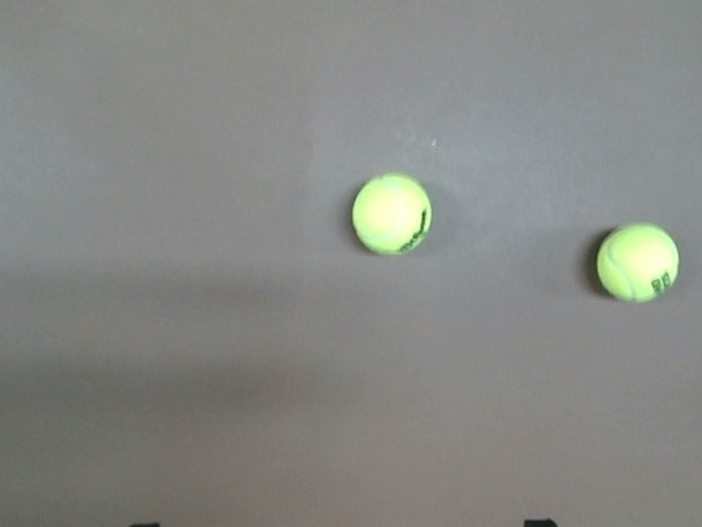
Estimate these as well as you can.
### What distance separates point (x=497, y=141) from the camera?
Depth: 22.1 inches.

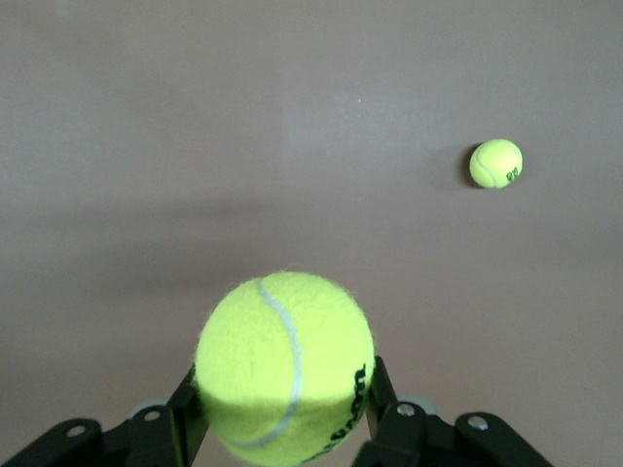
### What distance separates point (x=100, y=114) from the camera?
Depth: 20.4 inches.

